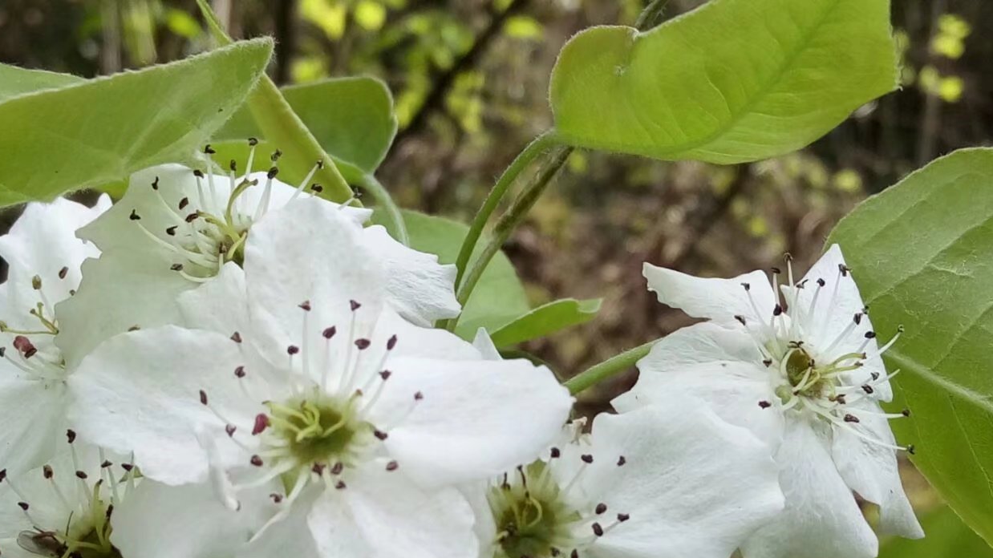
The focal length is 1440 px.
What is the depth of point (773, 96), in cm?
10.2
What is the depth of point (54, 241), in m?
0.12
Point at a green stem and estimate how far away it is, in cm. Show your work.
Position in the image: (511, 220)
Edge pixels: (456, 299), (565, 147)
Size in pixels = sqrt((565 - 456)^2 + (299 - 147)^2) = 187 px
Actual size: about 1.5 cm
Depth = focal length * actual size / size in pixels = 1440 * 1.5 / 187 = 11.6 cm
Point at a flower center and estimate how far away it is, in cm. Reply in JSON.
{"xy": [531, 517], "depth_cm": 10.5}
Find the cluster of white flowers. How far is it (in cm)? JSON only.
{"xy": [347, 480], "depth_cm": 9.8}
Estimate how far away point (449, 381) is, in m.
0.10
